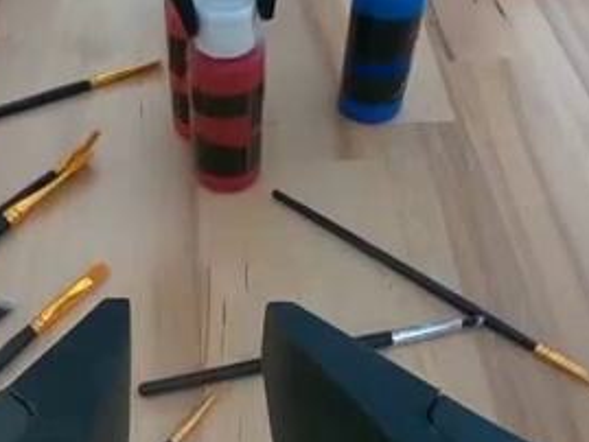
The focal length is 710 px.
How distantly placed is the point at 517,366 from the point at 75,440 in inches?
10.44

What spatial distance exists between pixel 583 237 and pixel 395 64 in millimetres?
116

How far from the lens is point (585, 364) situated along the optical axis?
0.998 ft

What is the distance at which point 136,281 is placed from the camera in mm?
314

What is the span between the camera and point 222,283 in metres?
0.317

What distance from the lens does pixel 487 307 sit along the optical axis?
0.319m

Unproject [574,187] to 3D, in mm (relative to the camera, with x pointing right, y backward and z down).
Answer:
(128, -370, -15)

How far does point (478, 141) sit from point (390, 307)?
0.384 feet

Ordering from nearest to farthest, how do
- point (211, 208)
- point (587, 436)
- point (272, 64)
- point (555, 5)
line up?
point (587, 436)
point (211, 208)
point (272, 64)
point (555, 5)

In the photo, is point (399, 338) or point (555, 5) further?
point (555, 5)

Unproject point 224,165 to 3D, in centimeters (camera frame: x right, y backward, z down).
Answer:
(-3.4, -33.4, -2.6)

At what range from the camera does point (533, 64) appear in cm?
43.3

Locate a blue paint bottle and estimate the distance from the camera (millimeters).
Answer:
[388, 18], 347 millimeters

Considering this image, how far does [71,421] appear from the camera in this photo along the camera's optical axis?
0.064 meters

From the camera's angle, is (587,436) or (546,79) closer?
(587,436)

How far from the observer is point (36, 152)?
366mm

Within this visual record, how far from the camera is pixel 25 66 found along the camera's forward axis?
413 millimetres

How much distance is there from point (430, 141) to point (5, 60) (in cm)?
25.3
